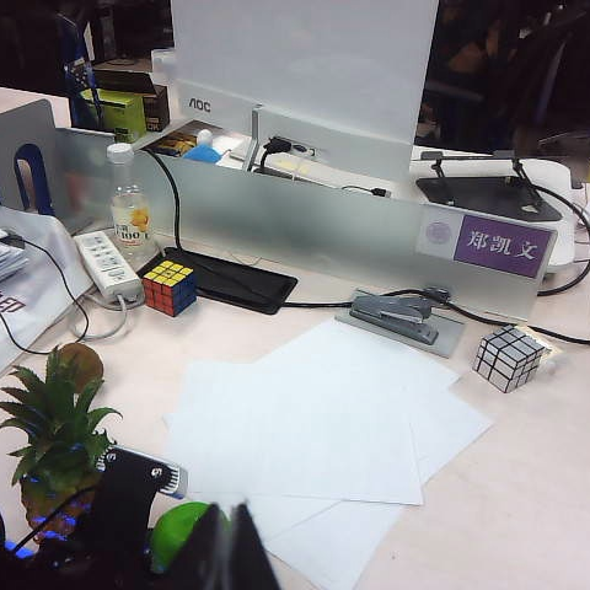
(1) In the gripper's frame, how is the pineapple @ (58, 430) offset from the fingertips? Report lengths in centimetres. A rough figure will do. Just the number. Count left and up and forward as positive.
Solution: [+18, -25, +26]
